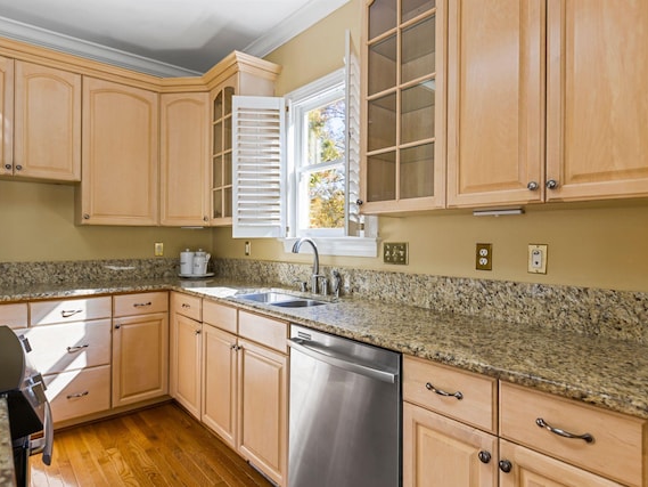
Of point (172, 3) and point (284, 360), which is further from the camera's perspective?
point (172, 3)

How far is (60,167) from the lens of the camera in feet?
8.85

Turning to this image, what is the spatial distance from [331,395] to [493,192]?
0.95 metres

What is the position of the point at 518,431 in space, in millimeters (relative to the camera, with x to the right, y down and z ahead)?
(501, 485, 1065)

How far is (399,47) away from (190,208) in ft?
6.67

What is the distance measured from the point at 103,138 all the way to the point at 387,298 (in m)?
2.32

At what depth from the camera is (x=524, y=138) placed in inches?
52.8

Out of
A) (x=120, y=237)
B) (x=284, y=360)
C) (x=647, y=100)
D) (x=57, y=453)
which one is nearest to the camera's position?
(x=647, y=100)

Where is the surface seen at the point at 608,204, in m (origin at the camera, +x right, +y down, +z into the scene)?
(0.92, -0.13, 1.35)

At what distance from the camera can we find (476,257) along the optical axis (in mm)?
1790

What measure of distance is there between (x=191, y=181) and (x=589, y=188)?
2673mm

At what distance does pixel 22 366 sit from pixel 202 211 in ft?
7.66

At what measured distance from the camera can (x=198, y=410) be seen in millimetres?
2497

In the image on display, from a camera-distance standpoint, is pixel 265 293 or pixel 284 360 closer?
pixel 284 360

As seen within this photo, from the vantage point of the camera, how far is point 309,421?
1666 millimetres

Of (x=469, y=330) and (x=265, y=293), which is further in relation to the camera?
(x=265, y=293)

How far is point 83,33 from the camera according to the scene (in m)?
2.90

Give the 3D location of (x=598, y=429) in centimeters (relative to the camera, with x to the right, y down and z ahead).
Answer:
(62, 42, 94)

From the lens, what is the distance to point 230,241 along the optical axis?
3.43 metres

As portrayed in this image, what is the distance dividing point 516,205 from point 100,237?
2.99 meters

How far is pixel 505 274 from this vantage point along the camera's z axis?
169 cm

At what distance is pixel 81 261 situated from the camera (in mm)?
3049

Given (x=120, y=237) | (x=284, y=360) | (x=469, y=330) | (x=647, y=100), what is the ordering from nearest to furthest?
(x=647, y=100) < (x=469, y=330) < (x=284, y=360) < (x=120, y=237)
